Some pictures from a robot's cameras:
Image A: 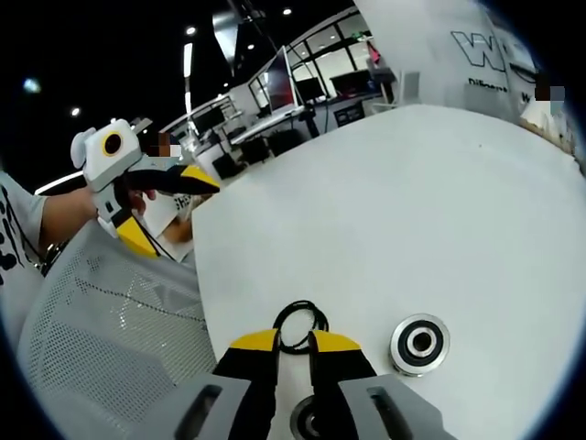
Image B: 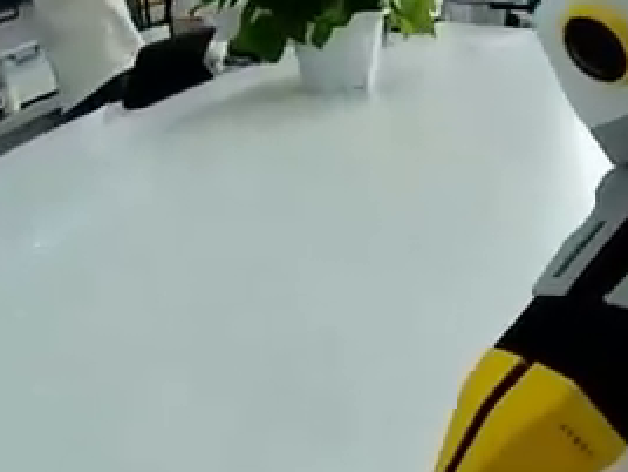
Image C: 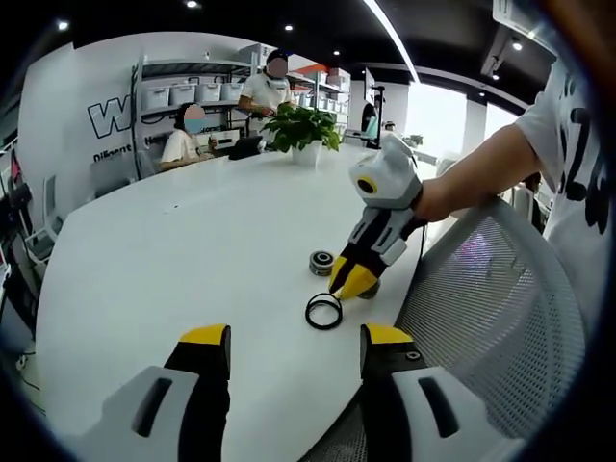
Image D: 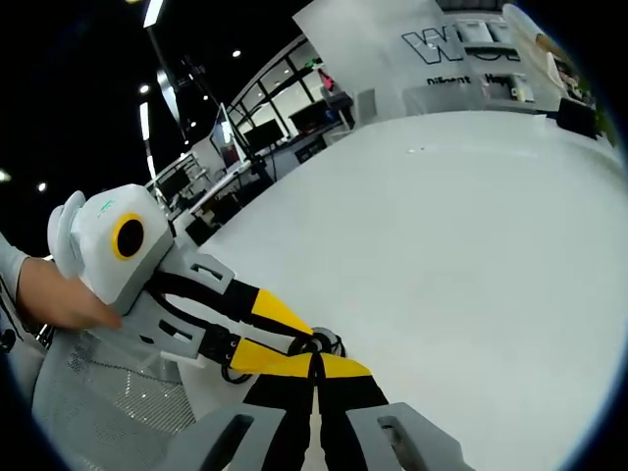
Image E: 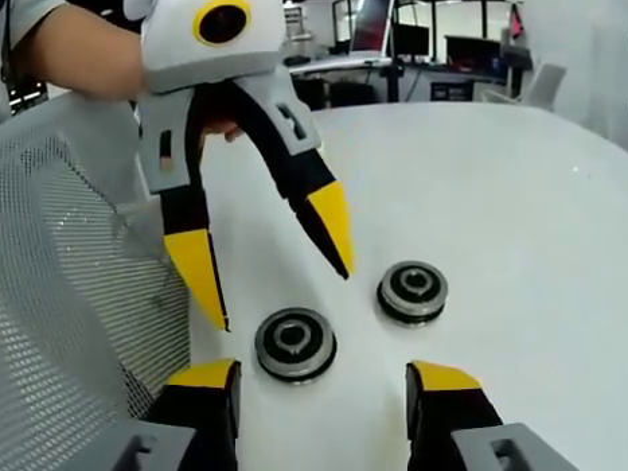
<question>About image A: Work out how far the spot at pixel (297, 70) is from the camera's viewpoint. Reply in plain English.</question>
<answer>The depth of the spot at pixel (297, 70) is 121.9 inches.</answer>
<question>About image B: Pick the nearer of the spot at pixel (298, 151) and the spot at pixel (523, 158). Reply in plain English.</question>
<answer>Of the spot at pixel (298, 151) and the spot at pixel (523, 158), the shallower in depth is the spot at pixel (523, 158).</answer>
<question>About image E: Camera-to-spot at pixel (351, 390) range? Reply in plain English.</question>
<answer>Along the camera's viewing axis, the spot at pixel (351, 390) is 5.2 inches out.</answer>
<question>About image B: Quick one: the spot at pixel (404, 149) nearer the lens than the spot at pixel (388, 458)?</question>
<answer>No.</answer>
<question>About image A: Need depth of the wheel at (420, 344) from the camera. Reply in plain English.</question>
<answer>Looking through the camera, the wheel at (420, 344) is about 3.4 inches away.</answer>
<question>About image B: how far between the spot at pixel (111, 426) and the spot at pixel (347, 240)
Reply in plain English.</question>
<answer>The spot at pixel (111, 426) and the spot at pixel (347, 240) are 7.9 inches apart.</answer>
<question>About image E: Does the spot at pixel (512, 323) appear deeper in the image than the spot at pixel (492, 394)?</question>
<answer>Yes.</answer>
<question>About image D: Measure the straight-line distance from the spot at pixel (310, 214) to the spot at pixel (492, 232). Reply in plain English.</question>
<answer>The distance of the spot at pixel (310, 214) from the spot at pixel (492, 232) is about 10.9 inches.</answer>
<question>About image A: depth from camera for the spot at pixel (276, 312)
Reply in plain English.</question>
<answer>The camera depth at the spot at pixel (276, 312) is 6.6 inches.</answer>
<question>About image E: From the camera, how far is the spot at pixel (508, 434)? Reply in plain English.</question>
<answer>The spot at pixel (508, 434) appears at a camera distance of 1.7 inches.</answer>
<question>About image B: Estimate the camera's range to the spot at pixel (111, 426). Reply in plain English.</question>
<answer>Measured from the camera, the spot at pixel (111, 426) is 9.0 inches away.</answer>
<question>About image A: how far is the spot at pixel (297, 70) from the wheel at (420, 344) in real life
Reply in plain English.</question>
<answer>Straight-line distance, the wheel at (420, 344) to the spot at pixel (297, 70): 185.8 inches.</answer>
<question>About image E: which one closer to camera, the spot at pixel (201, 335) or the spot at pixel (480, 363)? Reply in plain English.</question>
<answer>Of the spot at pixel (480, 363) and the spot at pixel (201, 335), the one nearer the lens is the spot at pixel (480, 363).</answer>
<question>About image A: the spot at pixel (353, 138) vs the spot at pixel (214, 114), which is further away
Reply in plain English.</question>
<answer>Comparing the spot at pixel (353, 138) with the spot at pixel (214, 114), the object at greater depth is the spot at pixel (214, 114).</answer>
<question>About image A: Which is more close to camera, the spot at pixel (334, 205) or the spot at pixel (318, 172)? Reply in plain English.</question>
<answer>Comparing how far the spot at pixel (334, 205) and the spot at pixel (318, 172) are from the camera, the nearer is the spot at pixel (334, 205).</answer>
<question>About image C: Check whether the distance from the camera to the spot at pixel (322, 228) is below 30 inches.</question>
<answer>Yes.</answer>
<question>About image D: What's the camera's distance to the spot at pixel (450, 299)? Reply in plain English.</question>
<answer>The spot at pixel (450, 299) appears at a camera distance of 5.2 inches.</answer>
